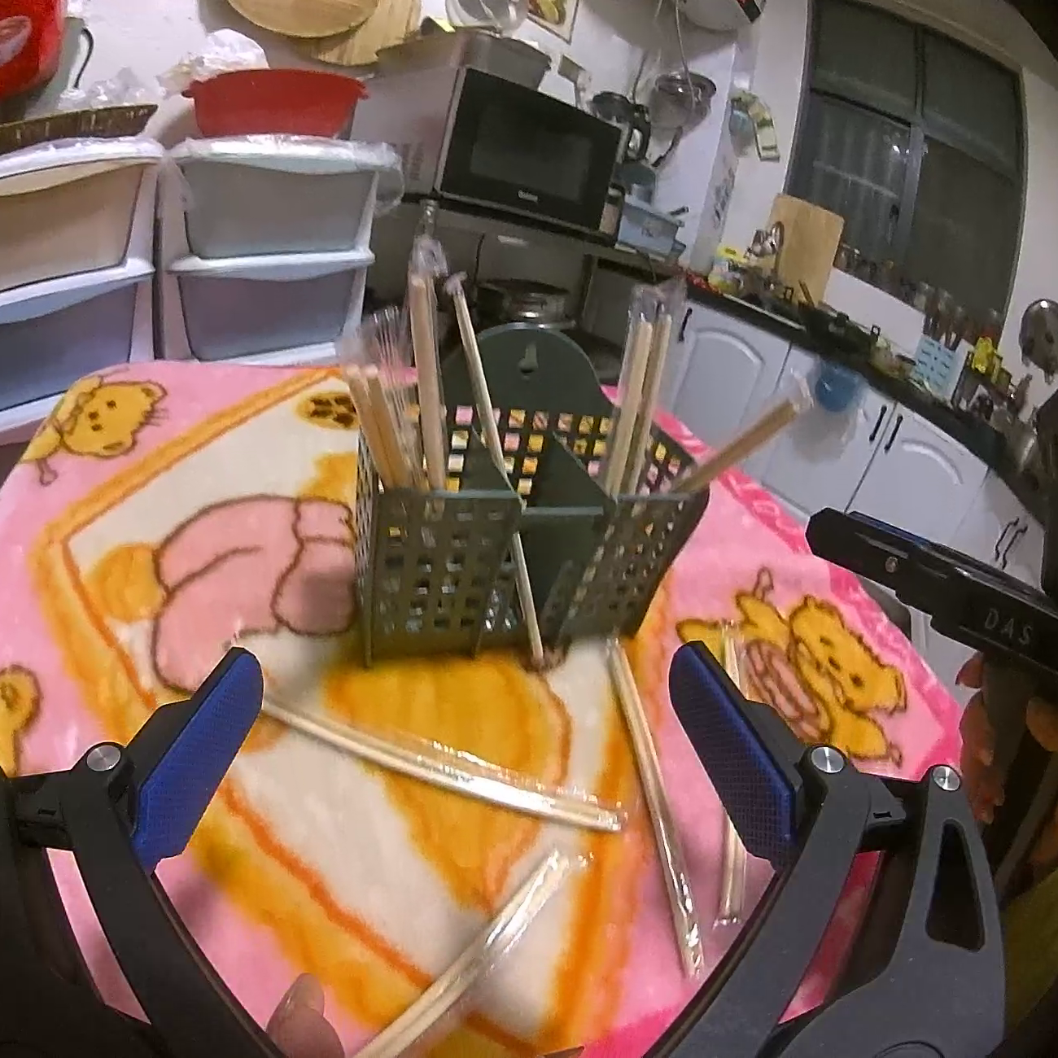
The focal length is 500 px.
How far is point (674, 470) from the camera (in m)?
0.268
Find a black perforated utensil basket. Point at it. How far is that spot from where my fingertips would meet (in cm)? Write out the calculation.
Where the fingertips would meet: at (457, 650), depth ≈ 13.1 cm
Black perforated utensil basket: at (434, 563), depth ≈ 22.5 cm
Forward = object depth - fingertip depth = 22.5 - 13.1 = 9.4 cm
Right of the fingertips ≈ -1.1 cm
Down from the fingertips ≈ -1.5 cm
Straight-line distance = √(forward² + right² + down²) = √(9.4² + (-1.1)² + (-1.5)²) = 9.6 cm
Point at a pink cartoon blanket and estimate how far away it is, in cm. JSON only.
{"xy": [172, 519], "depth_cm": 31.5}
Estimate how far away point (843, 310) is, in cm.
146.5
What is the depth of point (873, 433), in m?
1.170
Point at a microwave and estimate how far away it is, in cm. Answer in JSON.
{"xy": [474, 137], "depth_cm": 68.1}
